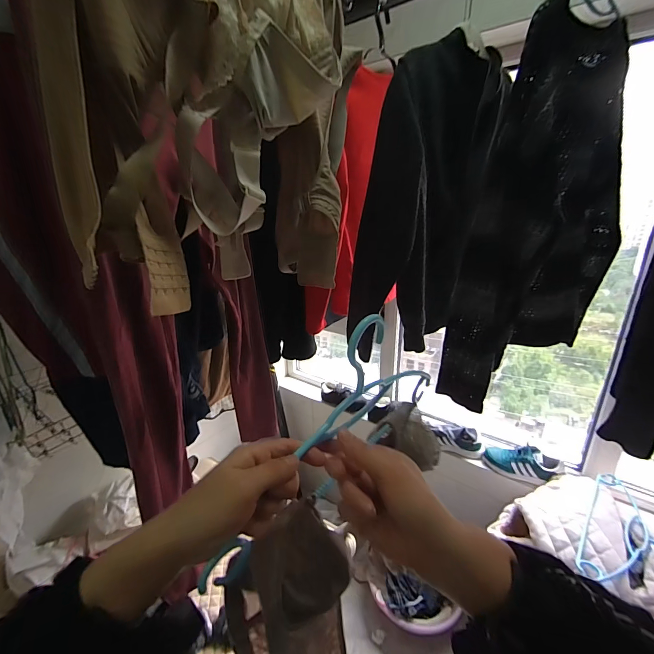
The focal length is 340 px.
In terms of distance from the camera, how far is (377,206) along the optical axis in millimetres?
654

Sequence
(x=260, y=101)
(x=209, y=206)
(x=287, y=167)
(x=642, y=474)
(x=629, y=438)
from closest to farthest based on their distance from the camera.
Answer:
(x=260, y=101), (x=209, y=206), (x=287, y=167), (x=629, y=438), (x=642, y=474)

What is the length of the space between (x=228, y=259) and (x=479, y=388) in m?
0.52

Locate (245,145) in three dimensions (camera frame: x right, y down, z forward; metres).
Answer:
(-0.084, -0.185, 0.348)

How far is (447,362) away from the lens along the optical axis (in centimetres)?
67.8

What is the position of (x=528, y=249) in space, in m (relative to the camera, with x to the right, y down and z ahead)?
(0.320, -0.123, 0.540)

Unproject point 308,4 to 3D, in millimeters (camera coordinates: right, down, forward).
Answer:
(-20, -353, 373)

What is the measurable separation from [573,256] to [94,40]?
0.77 m

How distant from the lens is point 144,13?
0.27 m

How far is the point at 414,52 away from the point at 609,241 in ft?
1.86

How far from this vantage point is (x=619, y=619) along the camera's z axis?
251mm

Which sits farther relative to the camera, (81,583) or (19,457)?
(19,457)

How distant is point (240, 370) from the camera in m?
0.82

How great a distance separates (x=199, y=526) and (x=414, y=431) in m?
0.33

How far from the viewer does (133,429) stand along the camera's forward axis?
433 millimetres

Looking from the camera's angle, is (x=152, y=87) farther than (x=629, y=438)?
No

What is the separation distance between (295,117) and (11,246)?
0.41 meters

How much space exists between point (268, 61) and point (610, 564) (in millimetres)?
1163

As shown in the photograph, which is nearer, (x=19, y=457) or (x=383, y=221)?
(x=383, y=221)

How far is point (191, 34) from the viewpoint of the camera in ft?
0.96

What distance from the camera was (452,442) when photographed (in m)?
1.36

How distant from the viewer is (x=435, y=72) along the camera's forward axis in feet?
2.09

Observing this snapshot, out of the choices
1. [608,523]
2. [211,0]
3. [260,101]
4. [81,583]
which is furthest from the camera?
[608,523]
